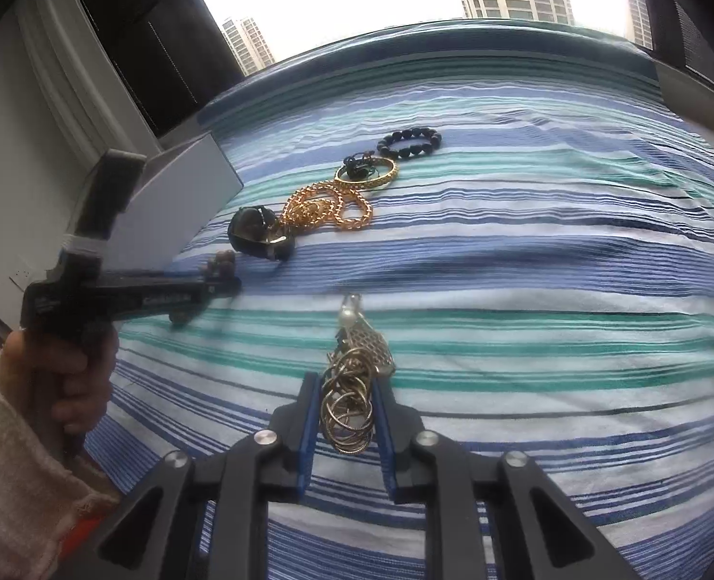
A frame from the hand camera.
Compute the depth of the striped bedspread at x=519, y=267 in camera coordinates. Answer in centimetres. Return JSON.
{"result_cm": 17.0}
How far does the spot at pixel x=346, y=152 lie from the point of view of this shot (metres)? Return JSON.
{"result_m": 0.347}
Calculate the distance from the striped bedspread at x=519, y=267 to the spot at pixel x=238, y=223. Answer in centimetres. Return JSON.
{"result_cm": 23.1}
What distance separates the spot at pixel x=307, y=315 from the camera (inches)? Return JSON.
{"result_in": 7.8}
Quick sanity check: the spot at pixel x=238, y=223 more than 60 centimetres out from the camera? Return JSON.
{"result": false}
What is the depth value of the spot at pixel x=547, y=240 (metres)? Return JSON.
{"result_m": 0.175}
